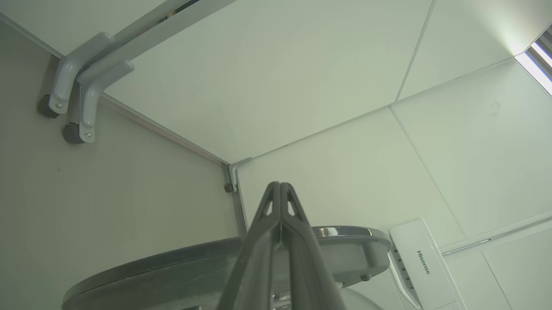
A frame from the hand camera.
**Quick one: how much further out is pixel (161,235) than pixel (122,248)?
(A) 0.17 m
(B) 0.73 m
(C) 0.45 m
(D) 0.27 m**
(A) 0.17 m

**How far is pixel (122,248) away from pixel (161,235)?
(A) 0.17 m
(B) 0.06 m
(C) 0.10 m
(D) 0.28 m**
(A) 0.17 m

